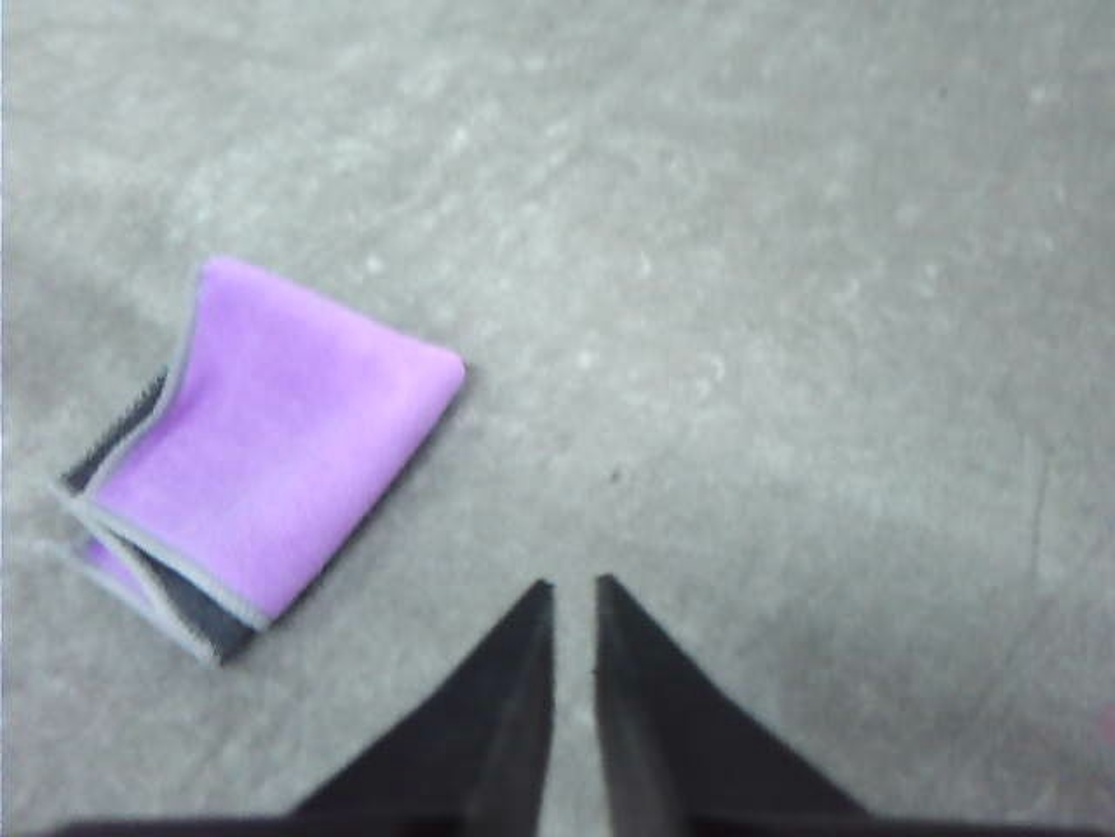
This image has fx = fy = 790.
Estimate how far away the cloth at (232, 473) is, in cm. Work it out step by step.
True size ≈ 13.2 cm
Edge pixels: (141, 611), (344, 307)
Size in pixels = √((344 - 141)² + (611 - 307)²) = 366 px
Distance from the camera = focal length · true size / size in pixels = 790 · 13.2 / 366 = 28.5 cm
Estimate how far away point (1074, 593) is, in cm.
22.5
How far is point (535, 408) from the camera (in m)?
0.303
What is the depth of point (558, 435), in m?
0.293
